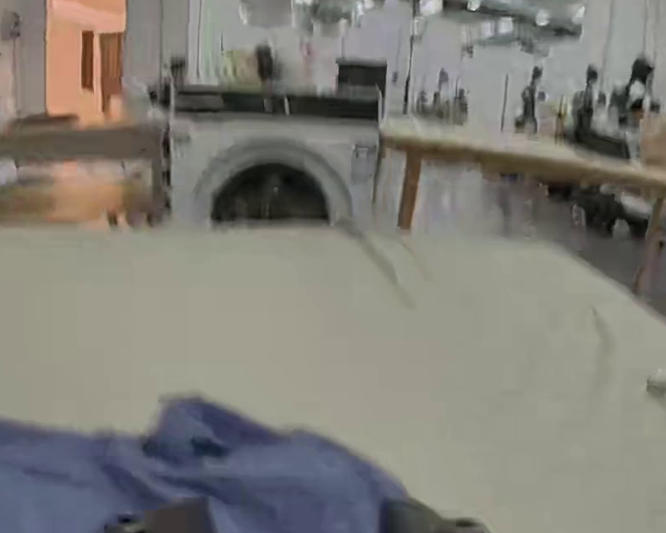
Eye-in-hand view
Which one is less deep in the scene, the spot at pixel (5, 294) or the spot at pixel (112, 86)? Format: JSON
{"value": "spot at pixel (5, 294)"}
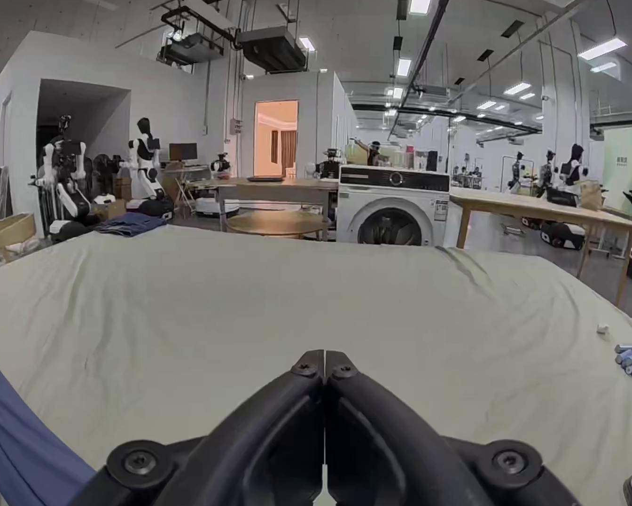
Which one is less deep in the scene, the spot at pixel (516, 209) or the spot at pixel (131, 202)? Format: JSON
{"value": "spot at pixel (516, 209)"}
